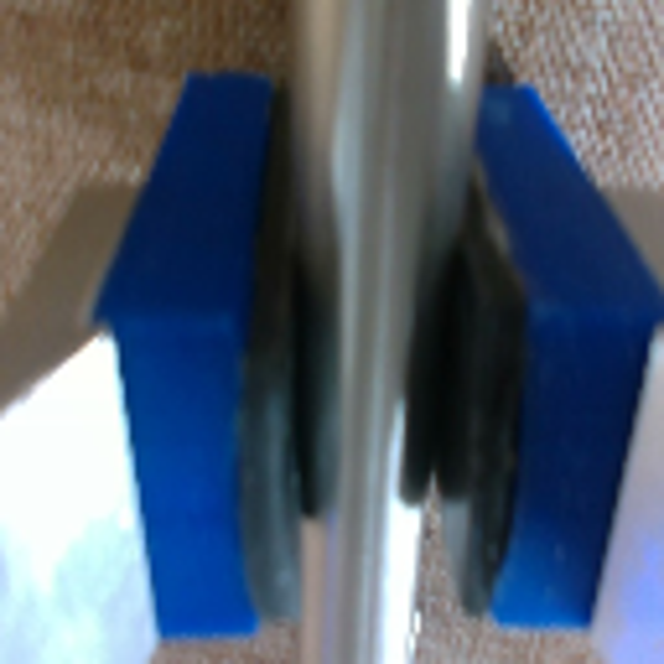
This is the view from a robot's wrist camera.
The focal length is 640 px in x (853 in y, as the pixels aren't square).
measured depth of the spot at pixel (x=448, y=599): 112 mm
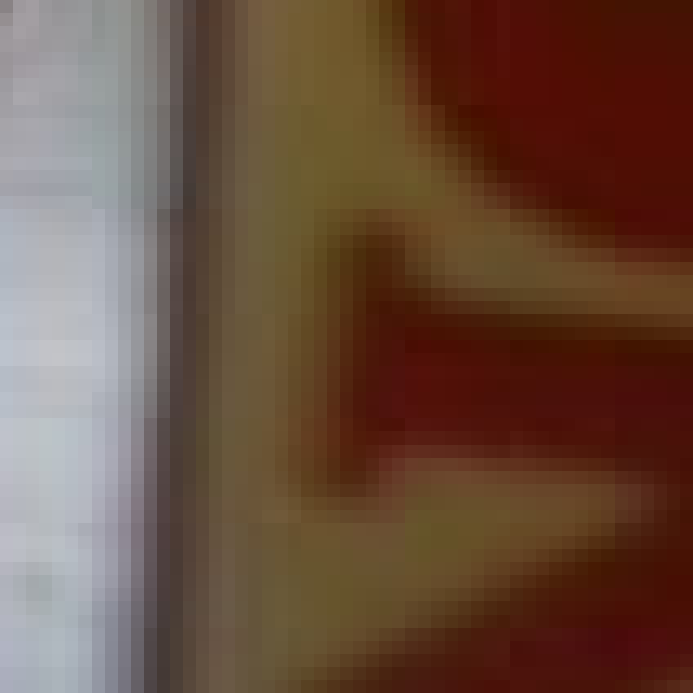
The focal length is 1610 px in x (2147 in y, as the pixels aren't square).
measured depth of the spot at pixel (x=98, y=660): 167 mm
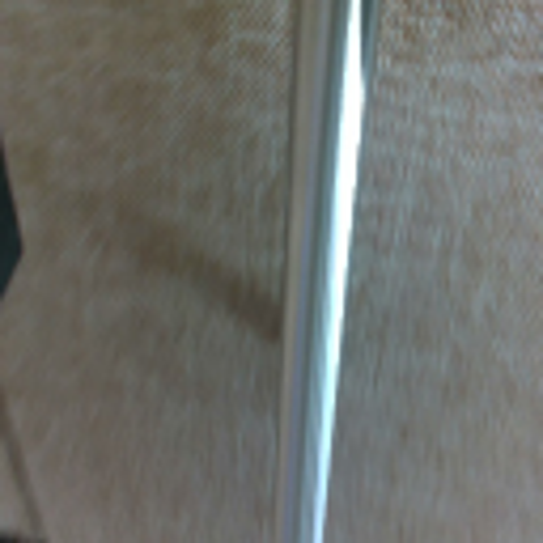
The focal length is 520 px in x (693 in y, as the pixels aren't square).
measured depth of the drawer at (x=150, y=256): 136 mm
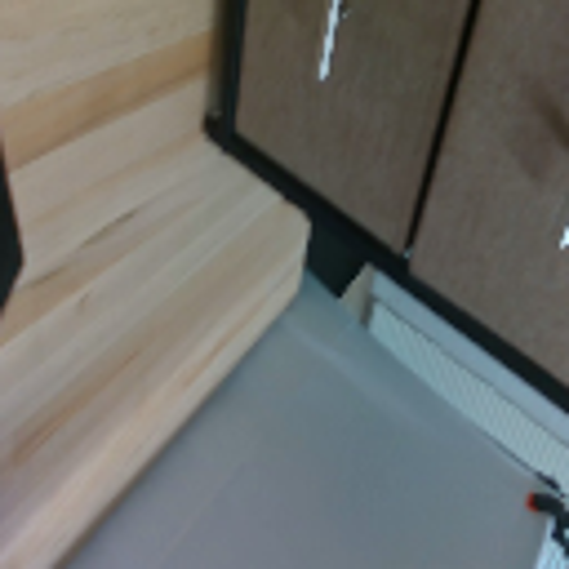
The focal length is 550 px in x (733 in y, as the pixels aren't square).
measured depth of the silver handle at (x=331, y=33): 473 mm
